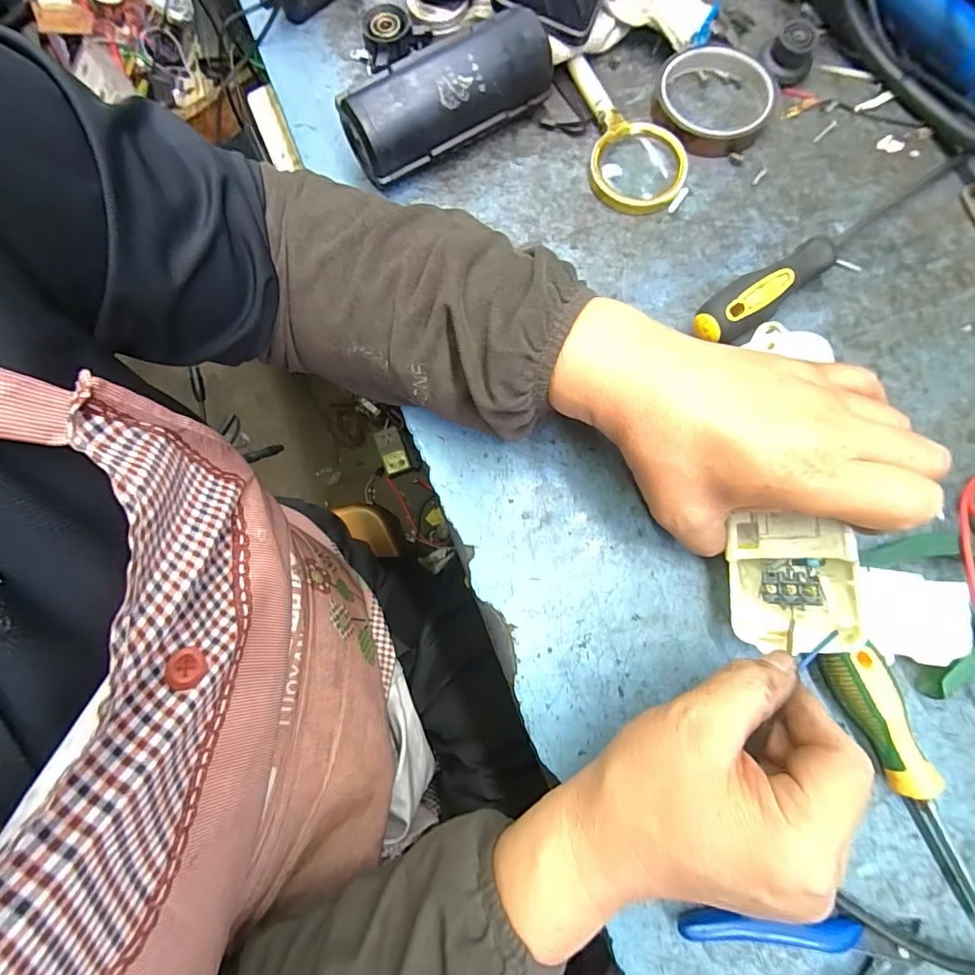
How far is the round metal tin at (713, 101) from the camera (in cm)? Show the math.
Edge pixels: (652, 100), (776, 100)
Actual size: about 9.4 cm
Size in pixels = 776 - 652 = 124 px
Focal length: about 480 px
Depth = focal length * actual size / size in pixels = 480 * 9.4 / 124 = 36.4 cm
